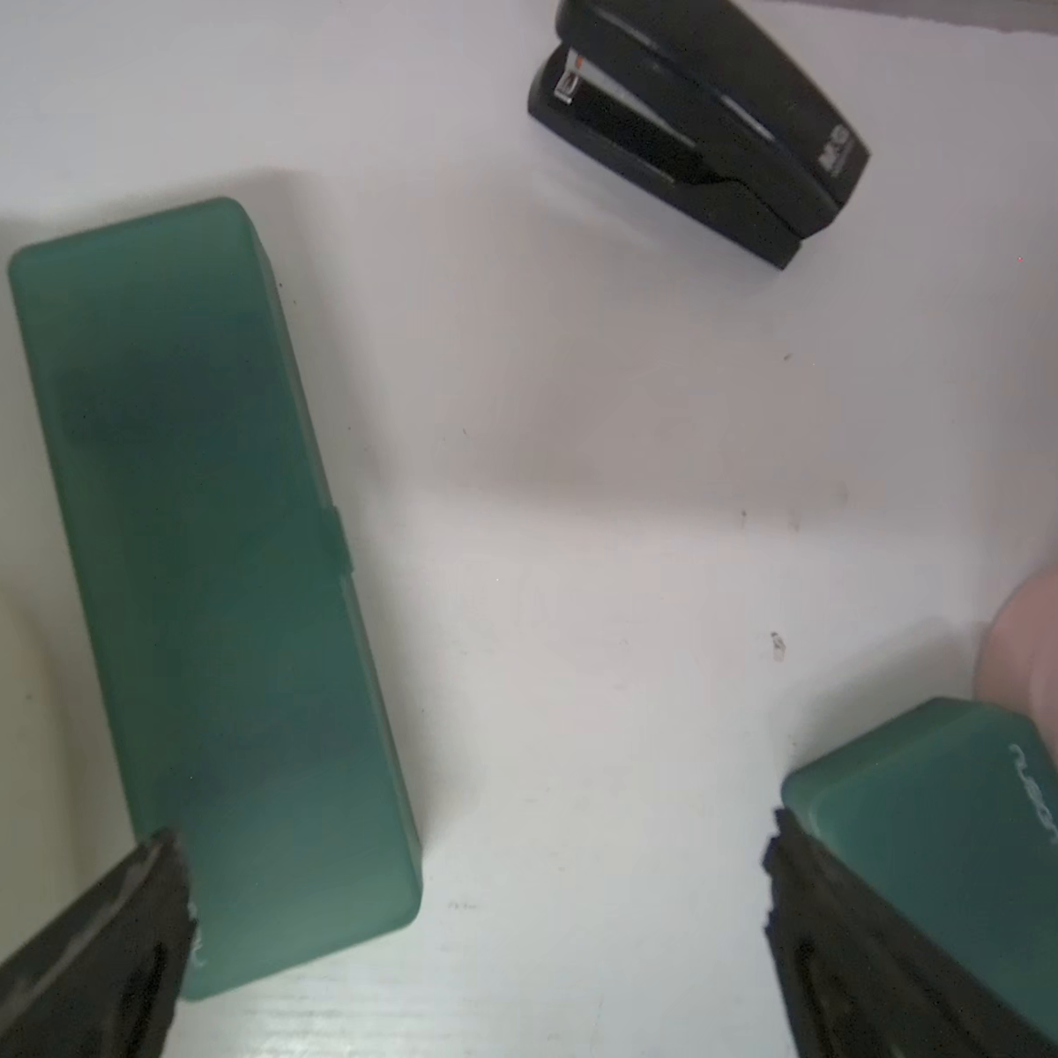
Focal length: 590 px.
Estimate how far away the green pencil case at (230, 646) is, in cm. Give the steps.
Physical size ≈ 19.8 cm
Opposite edges: (128, 220), (306, 962)
Apparent size = √((306 - 128)² + (962 - 220)²) = 763 px
Depth = focal length · physical size / apparent size = 590 · 19.8 / 763 = 15.3 cm
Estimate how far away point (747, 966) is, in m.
0.182
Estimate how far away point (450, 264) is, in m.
0.193
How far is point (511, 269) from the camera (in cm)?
19.4
